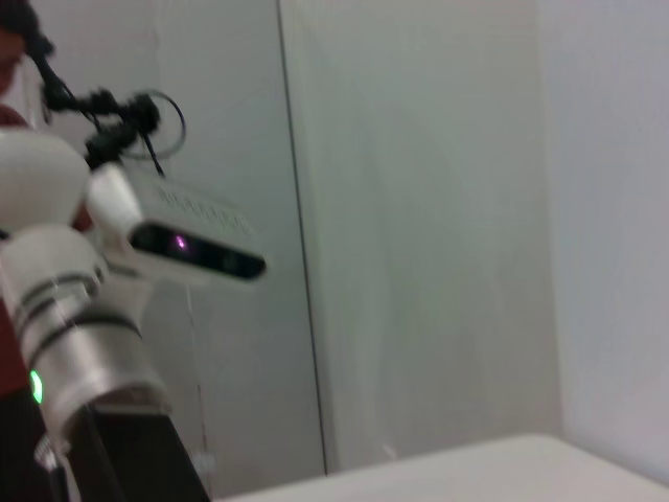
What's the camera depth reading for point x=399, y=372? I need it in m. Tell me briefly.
1.373 m.

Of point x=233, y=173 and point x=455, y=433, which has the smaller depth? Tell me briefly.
Point x=455, y=433 is closest.

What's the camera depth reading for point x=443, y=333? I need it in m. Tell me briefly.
Point x=443, y=333 sits about 1.197 m away.

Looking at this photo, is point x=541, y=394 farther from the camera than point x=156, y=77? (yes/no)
No.

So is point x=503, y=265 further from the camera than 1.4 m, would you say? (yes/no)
No.

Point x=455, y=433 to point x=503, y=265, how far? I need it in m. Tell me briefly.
roughly 0.375 m

